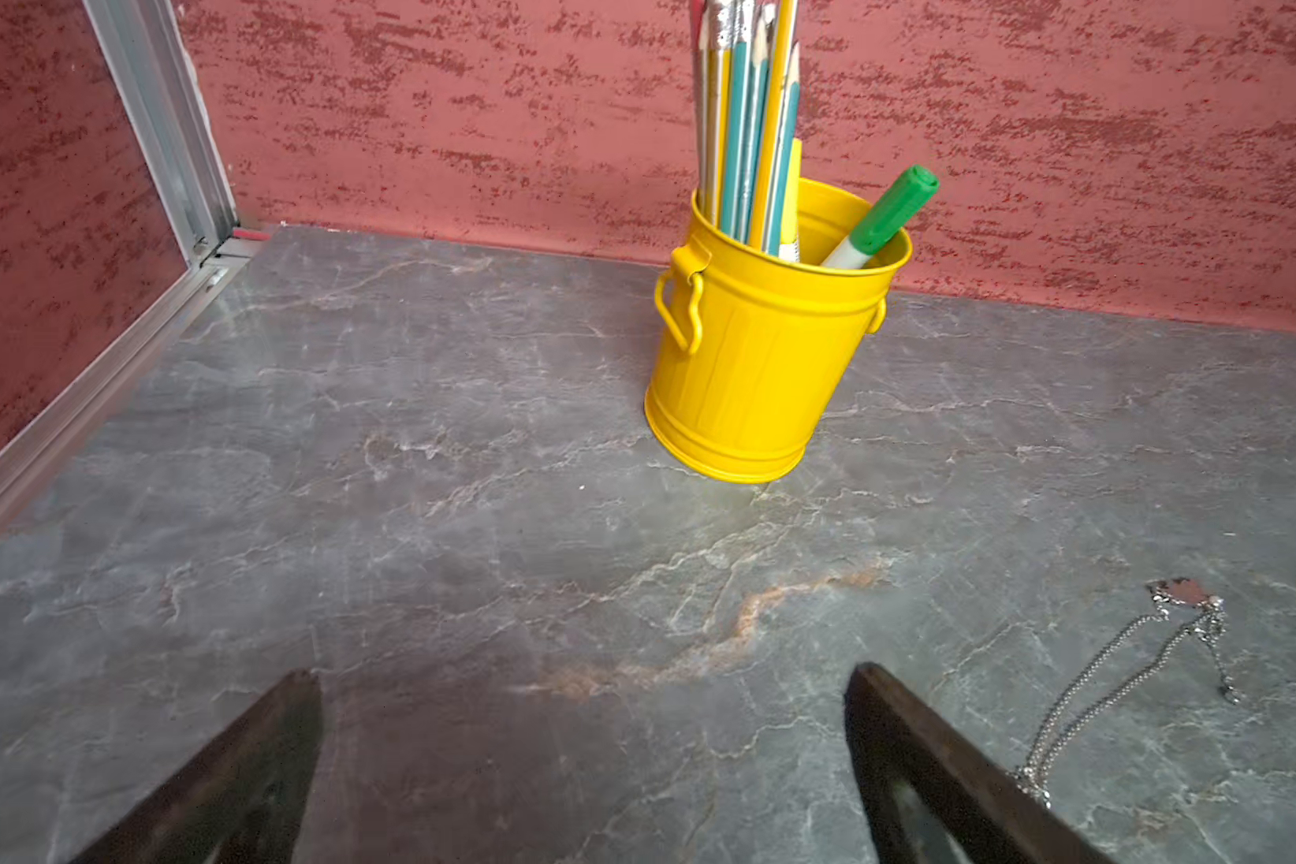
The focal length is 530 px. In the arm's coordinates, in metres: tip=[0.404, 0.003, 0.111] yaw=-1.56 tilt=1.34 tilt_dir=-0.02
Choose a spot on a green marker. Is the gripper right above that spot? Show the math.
Green marker: pixel (897, 209)
Where the gripper would land: (543, 847)
Error right in the image ≈ 0.128 m
Error up in the image ≈ 0.174 m
Image right, in the arm's axes = (cos(yaw), sin(yaw)) = (cos(-1.56), sin(-1.56)) = (0.011, -1.000)
Image up, in the arm's axes = (-sin(yaw), cos(yaw)) = (1.000, 0.011)
Move = error right × image right + error up × image up = 0.128 × (0.011, -1.000) + 0.174 × (1.000, 0.011) = (0.175, -0.126) m
New position = tip + move = (0.404, 0.003) + (0.175, -0.126) = (0.579, -0.123) m
Length of the move = √(0.175² + (-0.126)²) = 0.216 m
Lined up (within 0.02 m)? 0.216 ≥ 0.02, so no
